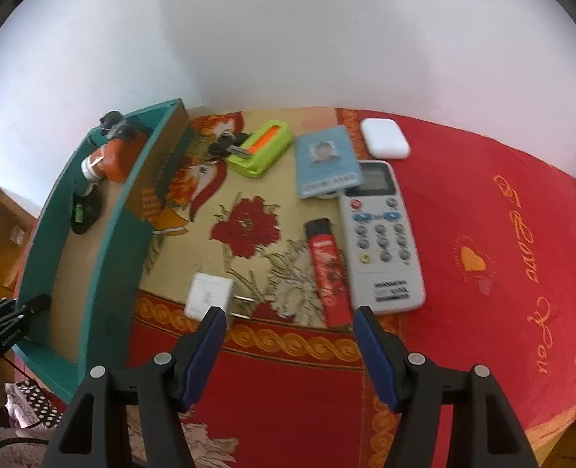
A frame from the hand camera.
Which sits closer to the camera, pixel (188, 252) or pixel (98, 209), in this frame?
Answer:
pixel (188, 252)
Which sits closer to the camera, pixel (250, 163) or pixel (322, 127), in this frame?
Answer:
pixel (250, 163)
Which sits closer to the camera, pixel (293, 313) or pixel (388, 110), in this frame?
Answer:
pixel (293, 313)
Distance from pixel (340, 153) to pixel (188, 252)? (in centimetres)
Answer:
16.2 cm
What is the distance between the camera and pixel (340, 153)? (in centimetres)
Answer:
20.8 cm
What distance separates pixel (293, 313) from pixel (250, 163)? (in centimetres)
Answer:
13.6 cm
